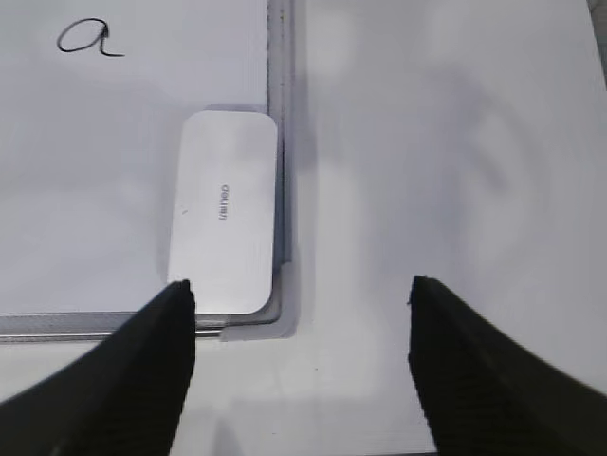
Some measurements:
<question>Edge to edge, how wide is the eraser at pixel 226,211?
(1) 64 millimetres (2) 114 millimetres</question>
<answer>(1) 64 millimetres</answer>
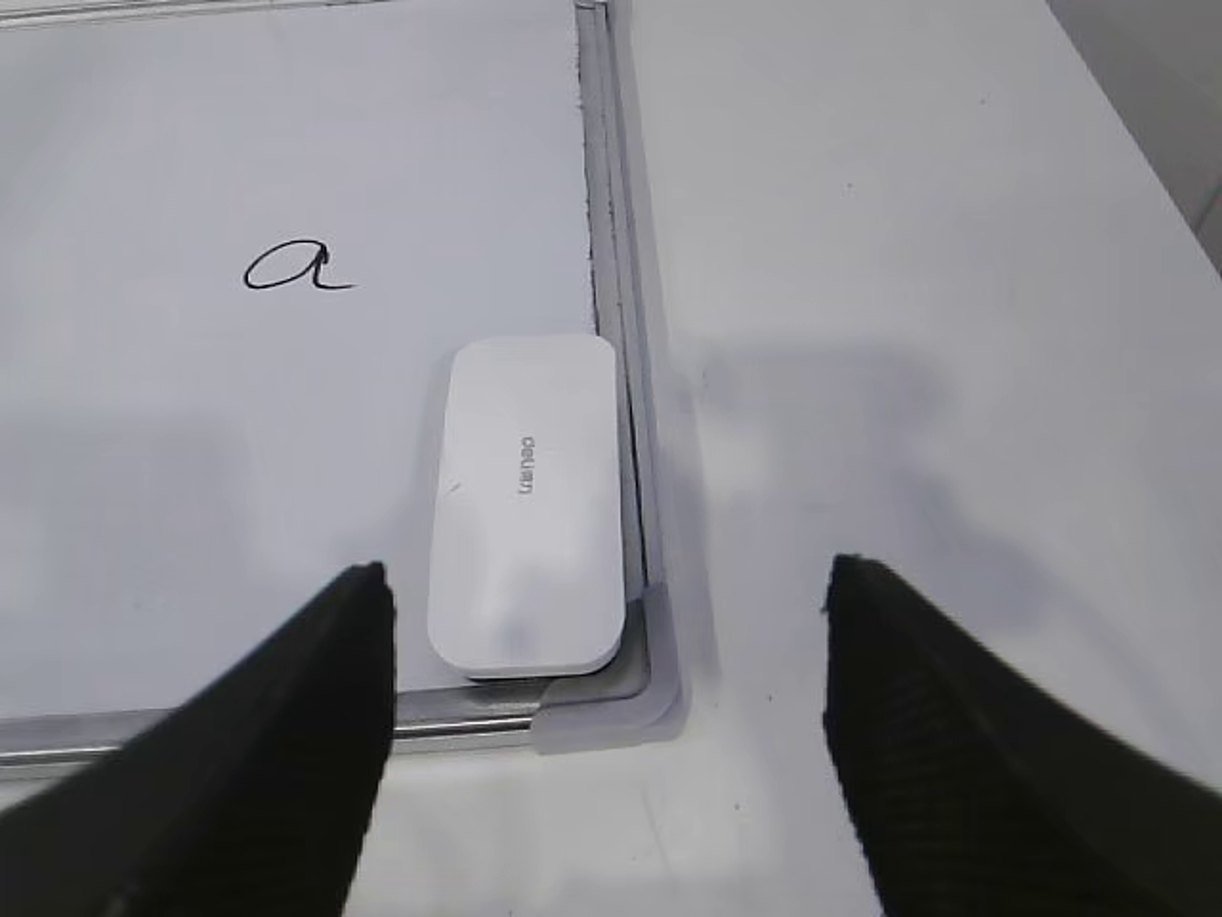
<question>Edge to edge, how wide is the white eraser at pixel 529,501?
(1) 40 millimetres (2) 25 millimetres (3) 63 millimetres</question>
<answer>(3) 63 millimetres</answer>
